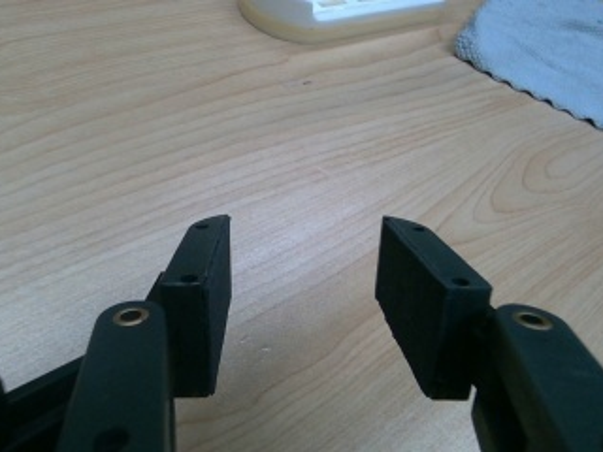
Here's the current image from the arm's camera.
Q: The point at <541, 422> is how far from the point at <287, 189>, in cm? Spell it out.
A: thirteen centimetres
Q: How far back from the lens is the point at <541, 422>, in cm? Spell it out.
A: five centimetres
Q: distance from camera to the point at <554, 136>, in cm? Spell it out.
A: twenty-five centimetres
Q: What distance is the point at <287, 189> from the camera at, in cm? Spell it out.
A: seventeen centimetres
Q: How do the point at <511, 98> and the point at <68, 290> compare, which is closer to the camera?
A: the point at <68, 290>
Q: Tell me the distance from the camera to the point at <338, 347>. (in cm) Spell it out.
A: fourteen centimetres
